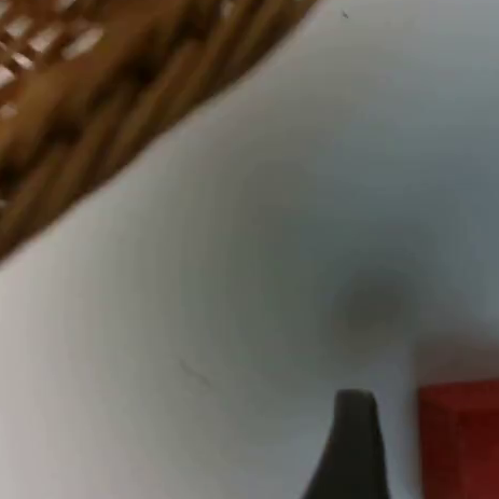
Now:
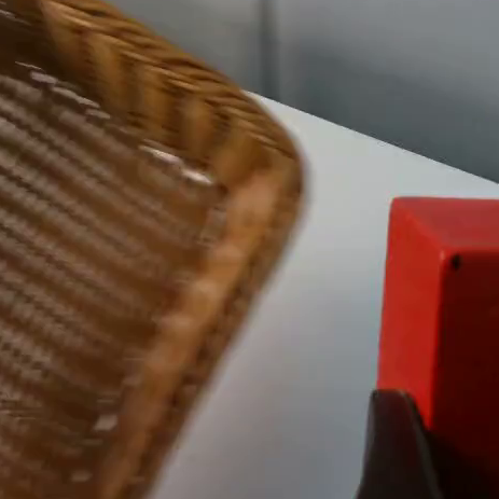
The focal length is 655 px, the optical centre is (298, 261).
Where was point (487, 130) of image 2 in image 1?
out of view
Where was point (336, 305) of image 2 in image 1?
out of view
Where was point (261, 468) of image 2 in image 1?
[451, 64]
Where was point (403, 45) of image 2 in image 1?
out of view
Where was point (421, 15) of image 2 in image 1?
out of view
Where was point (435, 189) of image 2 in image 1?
out of view
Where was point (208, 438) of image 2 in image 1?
[374, 2]
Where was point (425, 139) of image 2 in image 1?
out of view
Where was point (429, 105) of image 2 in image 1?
out of view
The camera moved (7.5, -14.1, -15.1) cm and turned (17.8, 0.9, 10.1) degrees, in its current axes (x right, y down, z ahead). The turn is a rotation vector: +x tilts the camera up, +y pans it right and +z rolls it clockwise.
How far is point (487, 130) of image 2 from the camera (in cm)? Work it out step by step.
In image 1: out of view, so can't triangulate
Estimated depth ≈ 57.0 cm
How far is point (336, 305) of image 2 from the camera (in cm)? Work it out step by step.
In image 1: out of view, so can't triangulate
Estimated depth ≈ 47.8 cm
